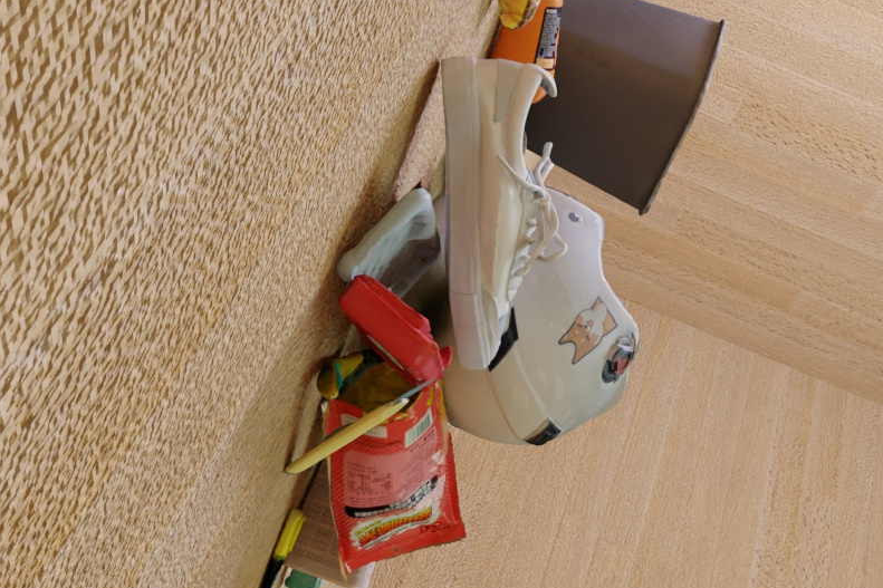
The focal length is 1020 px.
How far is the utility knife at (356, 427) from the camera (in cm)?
76.4
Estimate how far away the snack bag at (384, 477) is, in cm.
91.5
